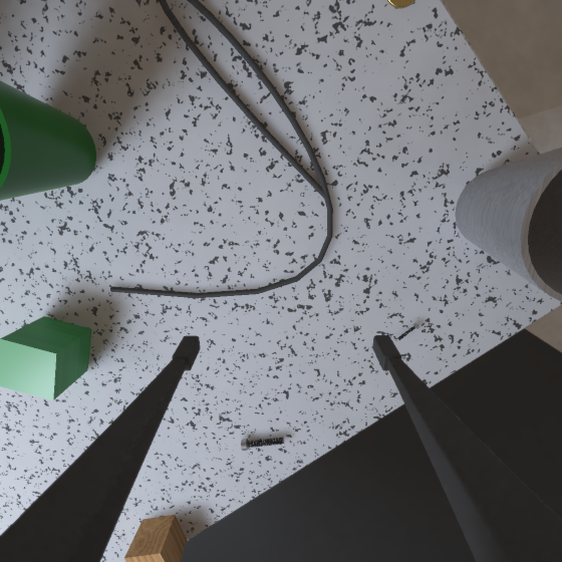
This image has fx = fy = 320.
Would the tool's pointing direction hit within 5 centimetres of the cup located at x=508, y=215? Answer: Nope
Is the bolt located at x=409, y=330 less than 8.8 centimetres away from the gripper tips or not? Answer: Nope
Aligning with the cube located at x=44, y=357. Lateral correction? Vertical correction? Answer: Left 17.5 centimetres; down 5.8 centimetres
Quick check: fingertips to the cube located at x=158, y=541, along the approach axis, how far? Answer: 7.5 centimetres
